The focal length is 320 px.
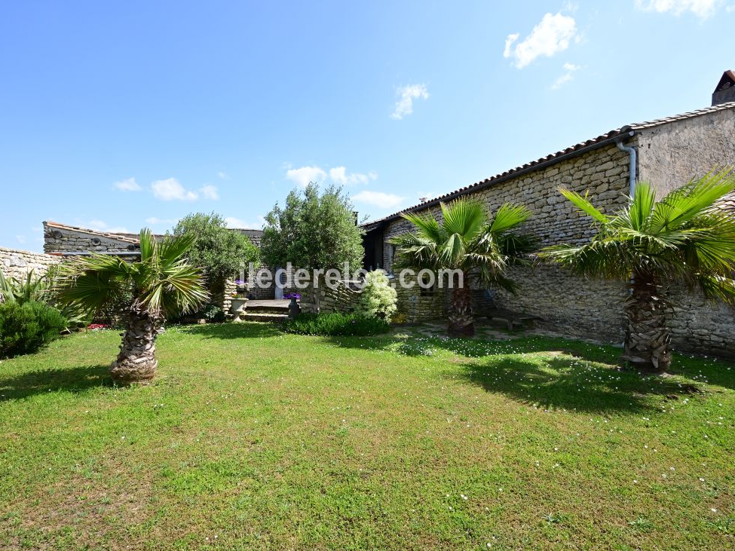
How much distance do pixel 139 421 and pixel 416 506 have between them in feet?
11.2

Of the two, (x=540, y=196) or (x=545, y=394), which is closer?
(x=545, y=394)

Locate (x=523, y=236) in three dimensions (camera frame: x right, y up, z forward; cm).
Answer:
(457, 116, 977)

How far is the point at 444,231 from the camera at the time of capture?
9168 mm

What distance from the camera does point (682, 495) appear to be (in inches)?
113

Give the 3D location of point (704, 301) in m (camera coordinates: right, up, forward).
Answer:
(7.02, -0.55, 7.12)

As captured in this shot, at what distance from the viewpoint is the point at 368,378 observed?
577 centimetres

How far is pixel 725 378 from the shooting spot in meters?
5.77

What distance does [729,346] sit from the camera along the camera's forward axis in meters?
6.83

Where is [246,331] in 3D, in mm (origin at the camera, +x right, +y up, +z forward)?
(-4062, -1853, 10517)

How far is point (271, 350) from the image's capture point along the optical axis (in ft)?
25.3

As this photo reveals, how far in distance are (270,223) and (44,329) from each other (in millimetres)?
6609

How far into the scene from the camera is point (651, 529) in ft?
8.15

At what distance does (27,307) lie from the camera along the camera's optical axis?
22.1ft

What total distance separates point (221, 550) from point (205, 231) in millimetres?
11700

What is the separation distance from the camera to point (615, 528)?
97.7 inches

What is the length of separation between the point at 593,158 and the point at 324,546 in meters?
10.4

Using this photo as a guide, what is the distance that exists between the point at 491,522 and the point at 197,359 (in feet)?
20.6

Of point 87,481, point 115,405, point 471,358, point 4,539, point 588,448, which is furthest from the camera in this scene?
point 471,358

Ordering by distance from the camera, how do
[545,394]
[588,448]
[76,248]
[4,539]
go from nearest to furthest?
1. [4,539]
2. [588,448]
3. [545,394]
4. [76,248]

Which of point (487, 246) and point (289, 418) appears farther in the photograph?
point (487, 246)

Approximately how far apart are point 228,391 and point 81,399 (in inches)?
78.3
